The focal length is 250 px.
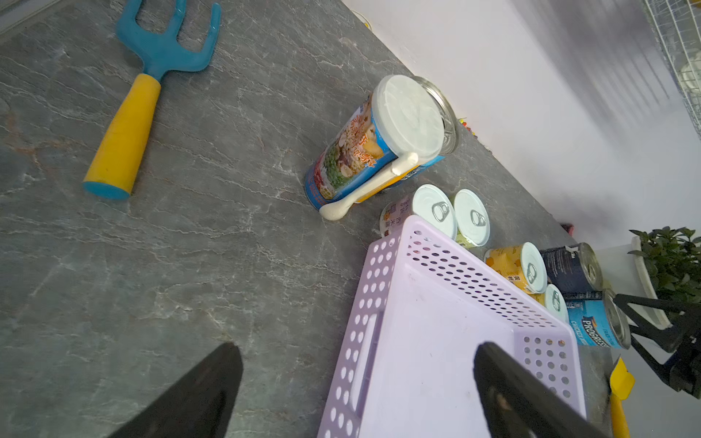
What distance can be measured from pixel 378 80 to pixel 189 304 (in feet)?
1.258

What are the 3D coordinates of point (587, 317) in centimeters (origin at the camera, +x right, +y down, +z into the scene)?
(36.6, 15.0, 38.6)

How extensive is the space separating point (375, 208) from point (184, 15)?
28.6 centimetres

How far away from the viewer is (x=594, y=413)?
0.494 metres

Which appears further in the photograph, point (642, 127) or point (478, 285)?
point (642, 127)

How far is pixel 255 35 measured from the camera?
0.299 metres

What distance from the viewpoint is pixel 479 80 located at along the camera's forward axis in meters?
0.475

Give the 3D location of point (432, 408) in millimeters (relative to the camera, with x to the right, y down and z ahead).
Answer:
(93, 213, 291)

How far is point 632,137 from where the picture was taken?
0.477 m

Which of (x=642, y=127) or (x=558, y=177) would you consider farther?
(x=558, y=177)

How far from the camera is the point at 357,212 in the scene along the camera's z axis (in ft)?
1.022

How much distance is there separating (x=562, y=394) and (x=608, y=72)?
48.2cm

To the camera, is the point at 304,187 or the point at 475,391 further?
the point at 475,391

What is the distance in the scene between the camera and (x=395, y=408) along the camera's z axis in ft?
0.869

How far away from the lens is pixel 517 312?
14.11 inches

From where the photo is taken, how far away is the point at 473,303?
372 millimetres

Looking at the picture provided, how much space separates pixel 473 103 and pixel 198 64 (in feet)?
1.607
